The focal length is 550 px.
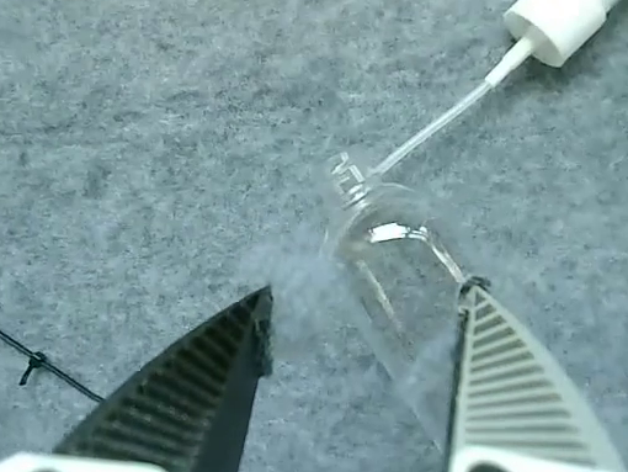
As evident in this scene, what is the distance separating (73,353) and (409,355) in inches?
4.88

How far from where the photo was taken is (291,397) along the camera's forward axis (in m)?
0.196

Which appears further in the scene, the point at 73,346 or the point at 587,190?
the point at 73,346

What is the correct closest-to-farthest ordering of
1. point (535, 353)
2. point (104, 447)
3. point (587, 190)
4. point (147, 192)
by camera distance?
point (104, 447), point (535, 353), point (587, 190), point (147, 192)

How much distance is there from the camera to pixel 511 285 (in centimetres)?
18.2

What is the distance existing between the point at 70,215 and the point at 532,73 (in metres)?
0.166

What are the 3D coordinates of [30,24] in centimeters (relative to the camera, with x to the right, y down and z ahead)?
(-10.4, -7.8, 19.8)

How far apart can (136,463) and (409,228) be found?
0.398 feet

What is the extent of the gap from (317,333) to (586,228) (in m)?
0.092

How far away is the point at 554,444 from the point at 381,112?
12.3 centimetres

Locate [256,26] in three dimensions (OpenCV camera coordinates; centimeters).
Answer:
(-1.9, -7.1, 18.7)

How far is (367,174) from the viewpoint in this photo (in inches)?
7.28

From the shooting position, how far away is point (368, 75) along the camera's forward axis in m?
0.183

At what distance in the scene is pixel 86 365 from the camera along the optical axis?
0.677ft

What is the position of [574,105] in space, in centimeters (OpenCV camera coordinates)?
(8.0, -4.0, 17.4)

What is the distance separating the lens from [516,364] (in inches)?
4.03

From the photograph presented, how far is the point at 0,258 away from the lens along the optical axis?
208mm

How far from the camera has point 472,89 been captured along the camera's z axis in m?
0.179

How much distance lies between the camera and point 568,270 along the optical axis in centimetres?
17.9

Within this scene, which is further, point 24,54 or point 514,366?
point 24,54

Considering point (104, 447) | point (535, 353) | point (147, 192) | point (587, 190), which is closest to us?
point (104, 447)

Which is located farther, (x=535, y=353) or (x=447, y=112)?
(x=447, y=112)

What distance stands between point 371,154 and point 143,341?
0.106 metres
